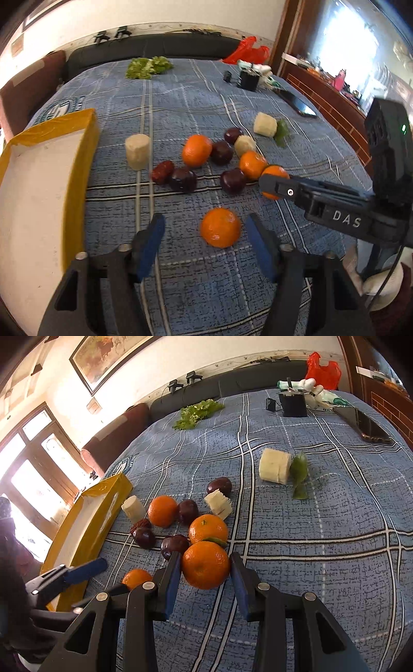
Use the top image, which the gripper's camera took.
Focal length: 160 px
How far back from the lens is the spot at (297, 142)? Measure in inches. 9.7
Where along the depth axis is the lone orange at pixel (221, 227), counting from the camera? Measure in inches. 4.7
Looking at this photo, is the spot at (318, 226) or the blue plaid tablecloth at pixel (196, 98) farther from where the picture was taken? blue plaid tablecloth at pixel (196, 98)
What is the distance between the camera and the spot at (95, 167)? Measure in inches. 6.4
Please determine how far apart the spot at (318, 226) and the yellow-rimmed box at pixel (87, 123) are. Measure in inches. 12.6
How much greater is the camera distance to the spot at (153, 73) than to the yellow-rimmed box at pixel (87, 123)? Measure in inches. 8.8
